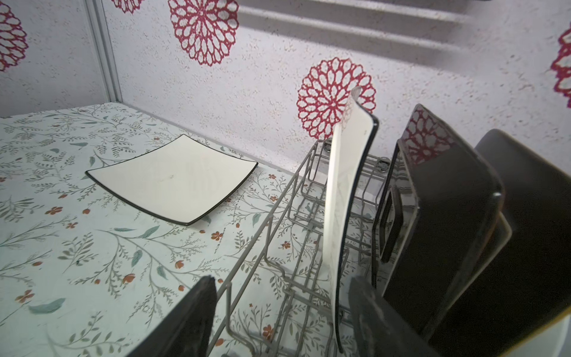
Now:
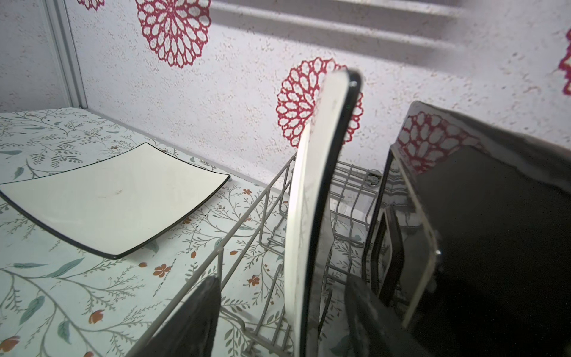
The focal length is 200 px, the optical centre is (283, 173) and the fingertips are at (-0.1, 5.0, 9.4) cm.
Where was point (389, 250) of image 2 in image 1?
[392, 223]
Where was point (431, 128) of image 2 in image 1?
[433, 123]
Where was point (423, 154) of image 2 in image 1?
[429, 143]
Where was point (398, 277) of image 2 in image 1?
[394, 242]
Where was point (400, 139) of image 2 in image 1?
[409, 130]
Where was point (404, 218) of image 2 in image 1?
[405, 199]
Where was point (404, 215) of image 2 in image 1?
[405, 196]
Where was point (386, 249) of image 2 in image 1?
[390, 223]
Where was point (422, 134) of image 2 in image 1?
[427, 127]
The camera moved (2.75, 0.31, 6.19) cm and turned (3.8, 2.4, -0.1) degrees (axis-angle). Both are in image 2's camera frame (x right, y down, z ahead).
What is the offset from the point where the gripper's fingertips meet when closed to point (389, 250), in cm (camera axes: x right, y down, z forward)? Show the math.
Match in image 1: (392, 223)
Lens distortion: small, but non-square pixels can throw off triangulation
Depth ≈ 13.9 cm
Right of the camera ≈ 7.4 cm
Down from the camera ≈ 5.0 cm
From the fingertips = (right, down, depth) - fingertips = (7.4, 5.0, 13.9) - (-0.1, 5.0, 9.4) = (7.5, 0.0, 4.5) cm
Between the fingers? no
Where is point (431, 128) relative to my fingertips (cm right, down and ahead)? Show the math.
Match in image 1: (433, 123)
Lens distortion: small, but non-square pixels can throw off triangulation
Depth ≈ 13.3 cm
Right of the camera ≈ 9.9 cm
Down from the camera ≈ -2.8 cm
From the fingertips = (right, down, depth) - fingertips = (9.9, -2.8, 13.3) - (-0.1, 5.0, 9.4) = (10.0, -7.8, 3.9) cm
Between the fingers? no
